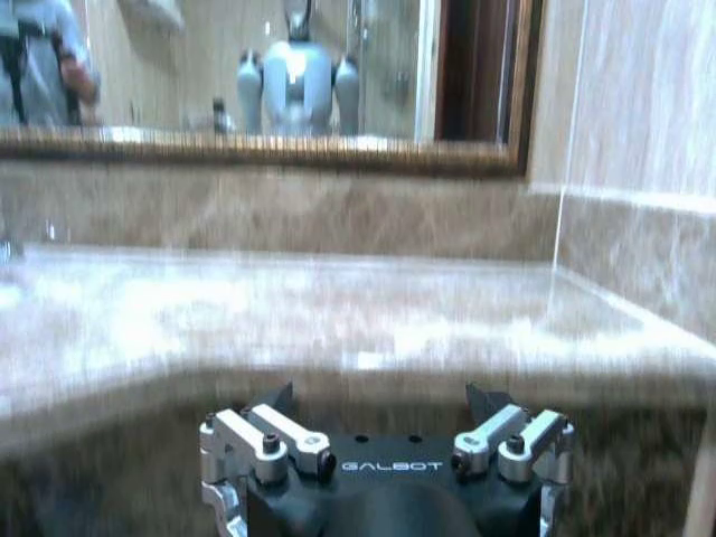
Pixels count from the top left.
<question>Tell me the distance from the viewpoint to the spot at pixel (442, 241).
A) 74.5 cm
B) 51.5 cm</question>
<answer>A</answer>
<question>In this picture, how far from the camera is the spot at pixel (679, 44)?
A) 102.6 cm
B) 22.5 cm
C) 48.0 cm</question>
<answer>C</answer>
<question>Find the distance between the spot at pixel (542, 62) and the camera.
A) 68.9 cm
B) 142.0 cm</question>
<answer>A</answer>
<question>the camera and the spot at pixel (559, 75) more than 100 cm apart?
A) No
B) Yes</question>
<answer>A</answer>
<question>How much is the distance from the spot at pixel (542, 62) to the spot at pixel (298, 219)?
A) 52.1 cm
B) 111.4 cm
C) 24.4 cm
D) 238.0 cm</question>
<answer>A</answer>
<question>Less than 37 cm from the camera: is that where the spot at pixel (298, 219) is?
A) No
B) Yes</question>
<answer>A</answer>
